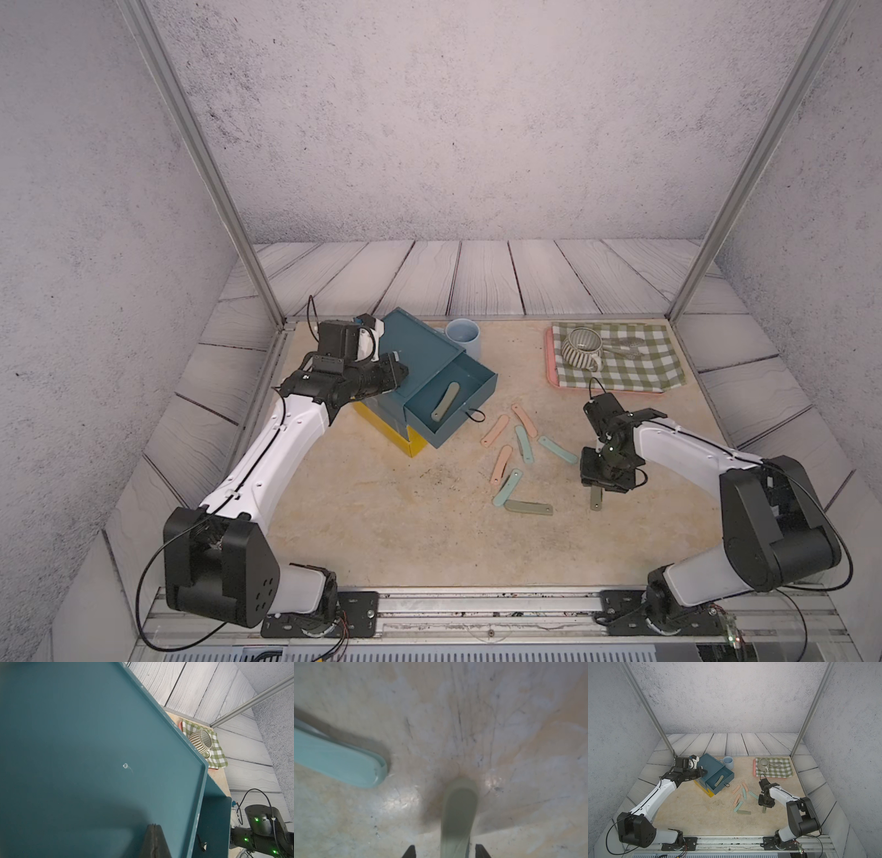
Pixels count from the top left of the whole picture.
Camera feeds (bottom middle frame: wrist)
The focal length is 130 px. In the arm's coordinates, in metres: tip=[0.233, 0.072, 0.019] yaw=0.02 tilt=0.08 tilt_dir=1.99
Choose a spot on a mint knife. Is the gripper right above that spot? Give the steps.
Mint knife: at (319, 751)
Where the gripper would land: (448, 833)
Error right in the image ~ -0.072 m
Error up in the image ~ 0.063 m
Image right, in the arm's axes = (cos(yaw), sin(yaw)) = (cos(0.02), sin(0.02)) = (1.000, 0.020)
Image up, in the arm's axes = (-sin(yaw), cos(yaw)) = (-0.020, 1.000)
Move = error right * image right + error up * image up = -0.072 * (1.000, 0.020) + 0.063 * (-0.020, 1.000) = (-0.073, 0.062) m
Goal = tip + move = (0.233, 0.072) + (-0.073, 0.062) = (0.160, 0.134) m
Distance to move = sqrt((-0.073)**2 + 0.062**2) = 0.096 m
Lined up (within 0.02 m)? 0.096 >= 0.02, so no
